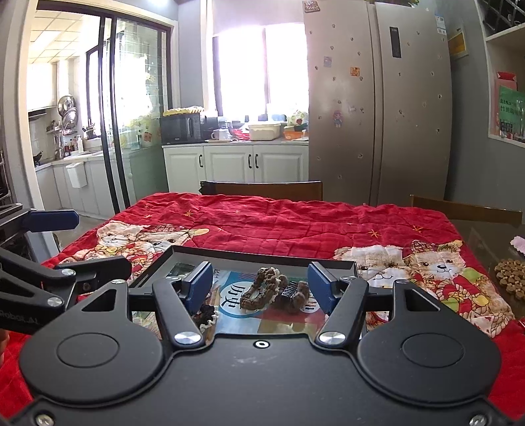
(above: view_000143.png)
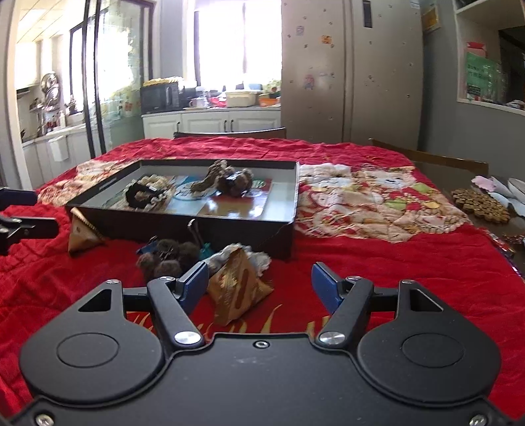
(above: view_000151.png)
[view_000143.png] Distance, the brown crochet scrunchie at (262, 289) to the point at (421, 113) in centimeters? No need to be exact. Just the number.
141

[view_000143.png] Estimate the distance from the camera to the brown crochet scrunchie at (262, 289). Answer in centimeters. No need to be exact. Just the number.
32

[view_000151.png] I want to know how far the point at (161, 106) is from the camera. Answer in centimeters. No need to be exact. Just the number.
197

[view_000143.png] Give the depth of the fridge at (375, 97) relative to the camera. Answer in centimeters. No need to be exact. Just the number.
119

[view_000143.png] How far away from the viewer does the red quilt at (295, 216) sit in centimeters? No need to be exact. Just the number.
61

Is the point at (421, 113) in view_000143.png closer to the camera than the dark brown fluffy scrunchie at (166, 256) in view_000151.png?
no

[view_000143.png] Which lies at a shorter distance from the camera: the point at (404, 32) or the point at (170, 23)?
point at (404, 32)

